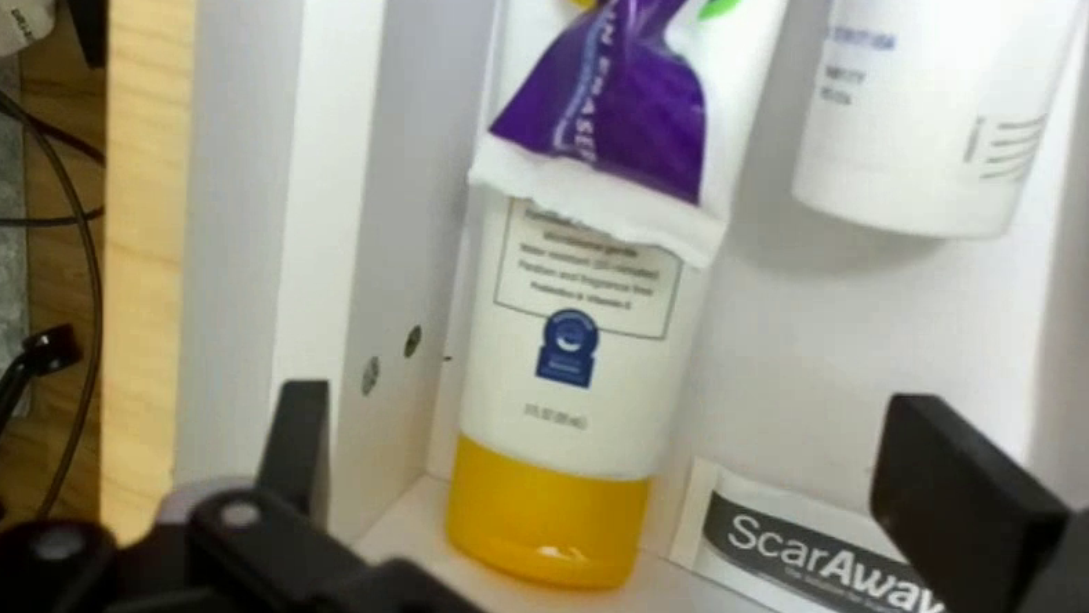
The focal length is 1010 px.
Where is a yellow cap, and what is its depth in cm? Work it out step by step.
Pixel: (545, 523)
Opposite edges: (449, 497), (638, 541)
Span in pixels = √((638 - 449)² + (541 - 497)²) = 194 px
True span ≈ 4.3 cm
Depth = focal length × true span / span in pixels = 1010 × 4.3 / 194 = 22.4 cm
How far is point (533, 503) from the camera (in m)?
0.221
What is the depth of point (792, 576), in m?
0.223
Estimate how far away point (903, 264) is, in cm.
19.5
